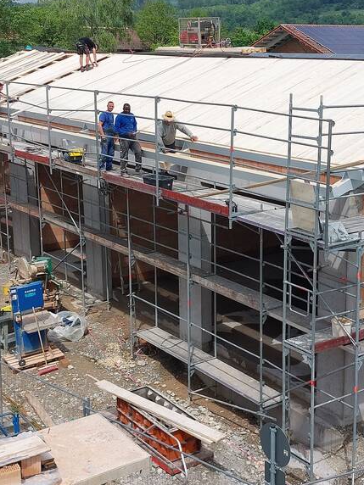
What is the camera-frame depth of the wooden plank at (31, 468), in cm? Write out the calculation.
Opposite edges: (20, 470), (41, 463)
Actual span across the view ≈ 23.1 cm
Span in pixels = √((41 - 20)² + (470 - 463)²) = 22 px
Focal length ≈ 710 px
Distance = focal length · actual span / span in pixels = 710 · 23.1 / 22 = 745.5 cm
